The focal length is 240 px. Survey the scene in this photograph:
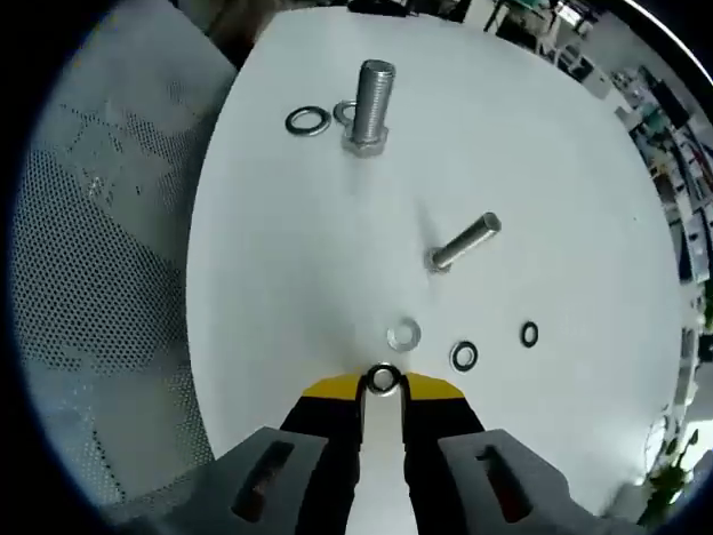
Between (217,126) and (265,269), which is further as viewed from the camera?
(217,126)

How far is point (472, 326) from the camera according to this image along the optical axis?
0.135 m

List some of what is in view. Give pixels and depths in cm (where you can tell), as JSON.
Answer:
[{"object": "small washer", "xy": [382, 380], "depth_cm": 12.2}, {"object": "thick stud", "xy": [375, 103], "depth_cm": 11.5}, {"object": "thin stud", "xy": [464, 242], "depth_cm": 10.1}, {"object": "mesh chair", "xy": [104, 223]}, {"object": "silver ring", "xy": [403, 335]}]

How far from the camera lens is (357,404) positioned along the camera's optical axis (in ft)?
0.262

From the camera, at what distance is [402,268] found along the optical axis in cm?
14.1

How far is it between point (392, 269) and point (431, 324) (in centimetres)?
4.0

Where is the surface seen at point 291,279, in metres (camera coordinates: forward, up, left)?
(0.134, -0.007, 0.037)

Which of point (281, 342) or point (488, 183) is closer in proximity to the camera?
point (281, 342)

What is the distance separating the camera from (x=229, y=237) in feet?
0.452

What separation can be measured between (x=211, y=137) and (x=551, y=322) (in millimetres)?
317

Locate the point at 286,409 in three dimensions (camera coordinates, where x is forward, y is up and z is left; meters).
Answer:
(0.116, -0.080, 0.041)

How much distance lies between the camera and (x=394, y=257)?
5.59 inches

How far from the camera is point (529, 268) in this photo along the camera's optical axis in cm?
14.9

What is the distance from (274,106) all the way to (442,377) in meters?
0.244

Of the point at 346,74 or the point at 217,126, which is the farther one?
the point at 346,74

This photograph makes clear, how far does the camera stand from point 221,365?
11.8 cm

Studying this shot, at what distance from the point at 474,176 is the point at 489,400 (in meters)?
0.164

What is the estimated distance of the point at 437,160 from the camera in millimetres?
164
